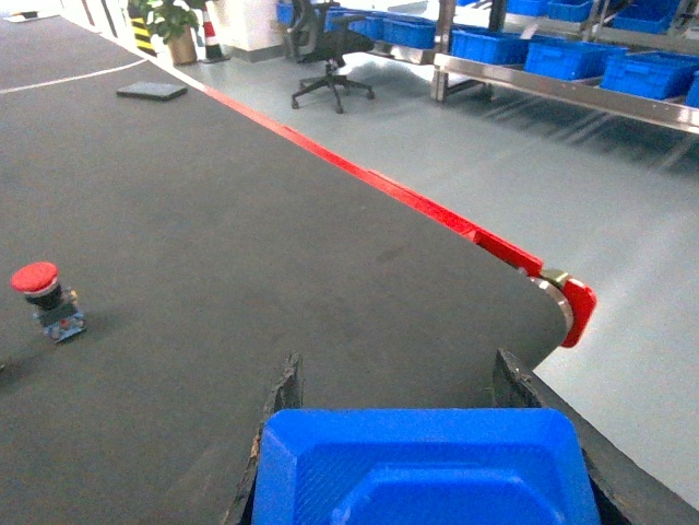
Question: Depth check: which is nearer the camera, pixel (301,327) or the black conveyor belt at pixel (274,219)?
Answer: Pixel (301,327)

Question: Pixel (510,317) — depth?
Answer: About 47.9 centimetres

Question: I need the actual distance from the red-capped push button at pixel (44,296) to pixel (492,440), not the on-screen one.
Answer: About 48.4 centimetres

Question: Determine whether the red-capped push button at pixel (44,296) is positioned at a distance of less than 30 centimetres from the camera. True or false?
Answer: False

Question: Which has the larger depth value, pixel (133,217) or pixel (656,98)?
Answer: Pixel (656,98)

